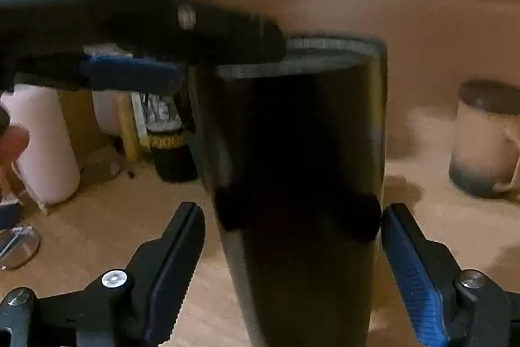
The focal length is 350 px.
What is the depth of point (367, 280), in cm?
12.5
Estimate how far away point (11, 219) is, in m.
0.318
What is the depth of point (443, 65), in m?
0.402
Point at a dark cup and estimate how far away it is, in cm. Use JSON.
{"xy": [289, 135], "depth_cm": 8.9}
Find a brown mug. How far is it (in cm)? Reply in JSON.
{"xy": [493, 150], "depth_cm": 31.6}
